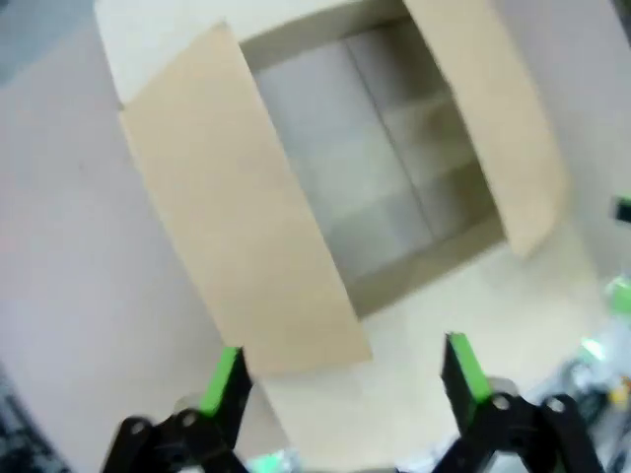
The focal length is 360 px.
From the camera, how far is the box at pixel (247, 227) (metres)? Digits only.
0.236
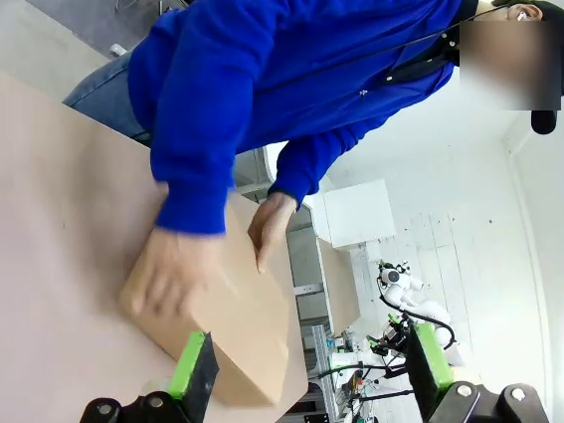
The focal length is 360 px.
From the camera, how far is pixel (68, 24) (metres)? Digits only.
1.497
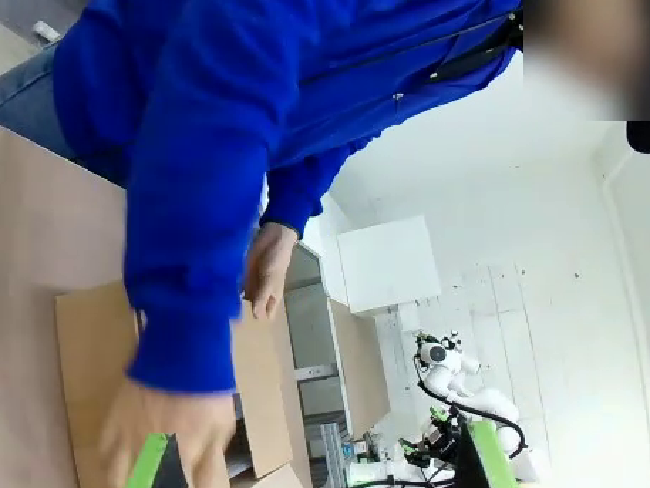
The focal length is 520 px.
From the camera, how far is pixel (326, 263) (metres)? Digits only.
2.171
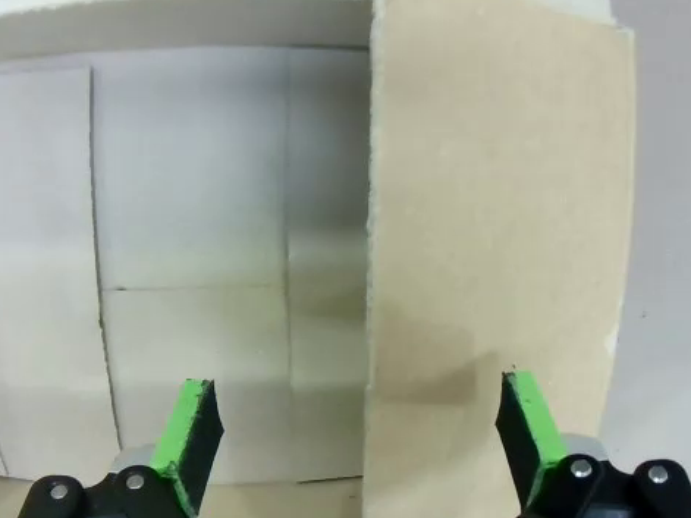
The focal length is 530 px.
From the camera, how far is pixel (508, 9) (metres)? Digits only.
0.136
